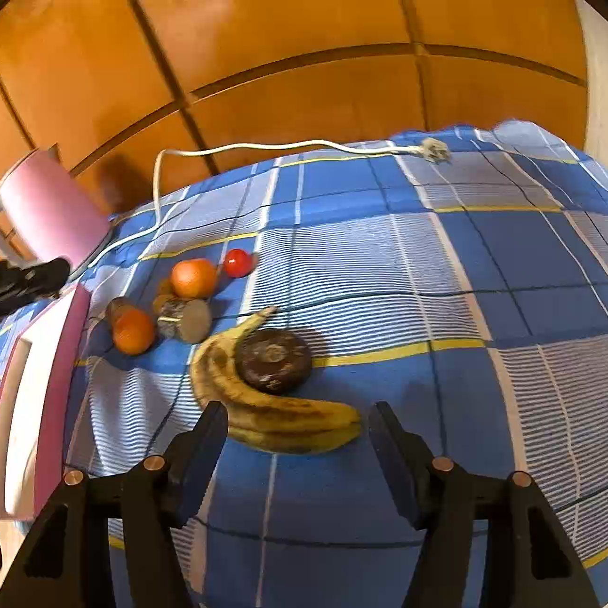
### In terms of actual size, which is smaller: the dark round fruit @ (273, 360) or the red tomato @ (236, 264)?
the red tomato

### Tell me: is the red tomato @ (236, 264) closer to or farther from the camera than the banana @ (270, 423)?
farther

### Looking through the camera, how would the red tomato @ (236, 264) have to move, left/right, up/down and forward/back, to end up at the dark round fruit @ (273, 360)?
right: 3.9 cm, then down: 7.4 cm, then back: 7.8 cm

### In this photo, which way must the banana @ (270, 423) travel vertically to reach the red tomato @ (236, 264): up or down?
up

